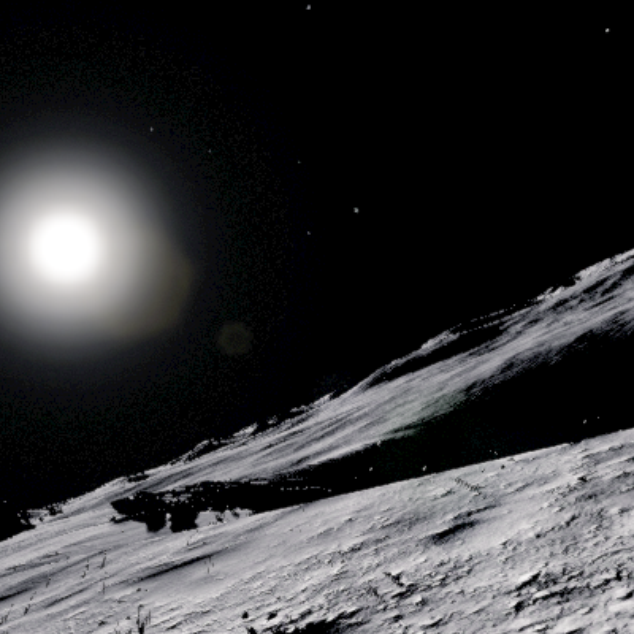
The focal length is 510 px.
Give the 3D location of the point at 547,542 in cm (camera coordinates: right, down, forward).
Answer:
(94, 95, 207)

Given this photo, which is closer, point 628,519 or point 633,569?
point 633,569

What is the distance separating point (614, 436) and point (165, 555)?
447cm

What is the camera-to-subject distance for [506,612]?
151 centimetres

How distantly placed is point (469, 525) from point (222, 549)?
8.86ft

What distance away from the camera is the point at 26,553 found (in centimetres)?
1585

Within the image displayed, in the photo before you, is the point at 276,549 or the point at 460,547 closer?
the point at 460,547

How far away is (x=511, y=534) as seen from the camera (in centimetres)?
235

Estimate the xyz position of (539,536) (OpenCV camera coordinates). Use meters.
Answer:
(0.96, 0.98, 2.19)

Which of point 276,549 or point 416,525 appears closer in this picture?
point 416,525

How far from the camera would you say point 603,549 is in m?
1.81

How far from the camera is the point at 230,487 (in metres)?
10.1

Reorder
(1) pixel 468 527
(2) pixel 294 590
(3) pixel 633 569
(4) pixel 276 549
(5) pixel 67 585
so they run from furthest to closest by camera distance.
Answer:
(5) pixel 67 585 → (4) pixel 276 549 → (1) pixel 468 527 → (2) pixel 294 590 → (3) pixel 633 569

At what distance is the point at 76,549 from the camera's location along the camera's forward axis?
1316 centimetres

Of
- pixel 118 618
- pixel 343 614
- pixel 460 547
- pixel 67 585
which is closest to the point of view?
pixel 343 614

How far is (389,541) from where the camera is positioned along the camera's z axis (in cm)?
304

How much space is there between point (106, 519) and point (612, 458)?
24448 mm

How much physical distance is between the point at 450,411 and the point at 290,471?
3358 cm

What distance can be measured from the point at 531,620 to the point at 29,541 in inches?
1174

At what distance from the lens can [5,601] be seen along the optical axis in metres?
6.03

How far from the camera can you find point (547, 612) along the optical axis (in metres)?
1.43

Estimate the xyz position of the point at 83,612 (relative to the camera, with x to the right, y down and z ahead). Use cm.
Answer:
(-191, 245, 378)

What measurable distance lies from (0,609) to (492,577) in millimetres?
6450
